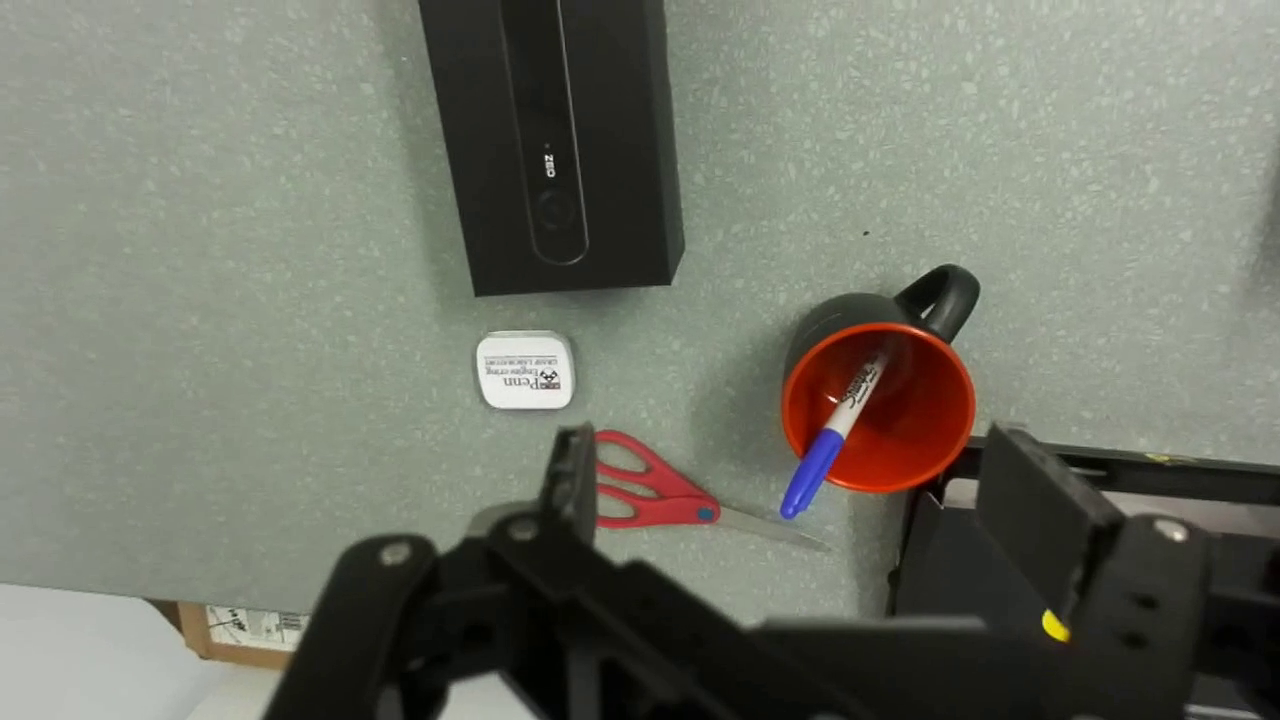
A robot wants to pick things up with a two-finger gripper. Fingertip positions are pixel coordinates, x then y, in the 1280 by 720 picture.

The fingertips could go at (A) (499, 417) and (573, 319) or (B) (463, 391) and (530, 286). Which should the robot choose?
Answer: A

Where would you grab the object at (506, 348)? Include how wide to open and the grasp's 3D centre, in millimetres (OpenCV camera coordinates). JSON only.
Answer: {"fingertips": [[523, 313], [537, 415]], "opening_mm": 70, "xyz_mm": [-72, 2, 468]}

